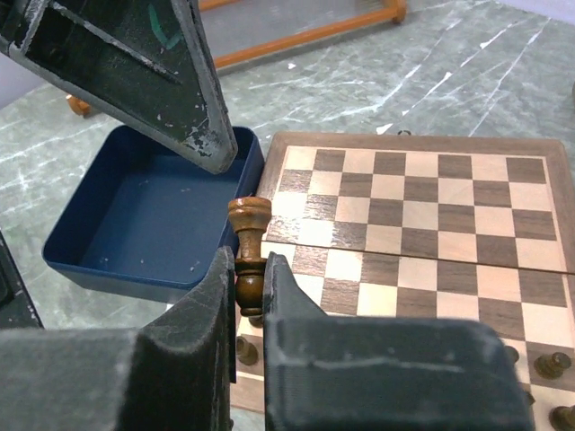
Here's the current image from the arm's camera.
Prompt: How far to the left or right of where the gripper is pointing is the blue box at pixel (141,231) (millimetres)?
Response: Best guess: 143 millimetres to the left.

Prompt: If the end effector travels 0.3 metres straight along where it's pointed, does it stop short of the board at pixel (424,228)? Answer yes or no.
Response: no

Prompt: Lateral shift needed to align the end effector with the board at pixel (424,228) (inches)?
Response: That's 5.5 inches to the right.

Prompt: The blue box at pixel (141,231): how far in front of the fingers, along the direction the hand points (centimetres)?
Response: 18.4 centimetres from the fingertips.

